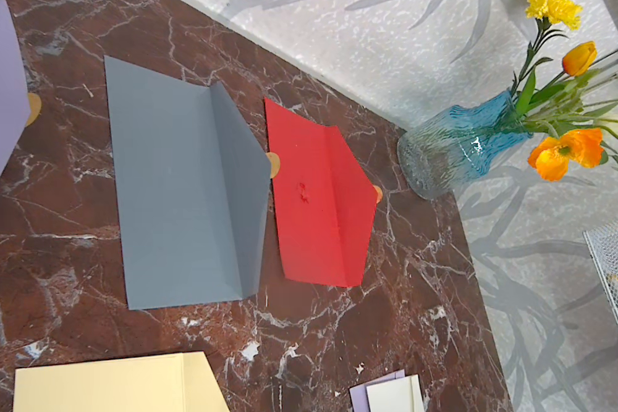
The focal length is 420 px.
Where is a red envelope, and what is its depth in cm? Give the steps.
Pixel: (325, 195)
Opposite edges: (319, 125), (334, 285)
Span in the image = sqrt((334 - 319)^2 + (285 - 125)^2) = 161 px
Actual span: about 21.7 cm
Depth = focal length * actual span / span in the image = 420 * 21.7 / 161 = 56.6 cm
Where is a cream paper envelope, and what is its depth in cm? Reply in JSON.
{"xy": [90, 406], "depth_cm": 28.1}
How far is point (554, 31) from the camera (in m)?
0.60
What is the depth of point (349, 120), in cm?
66.2
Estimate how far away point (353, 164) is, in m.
0.57
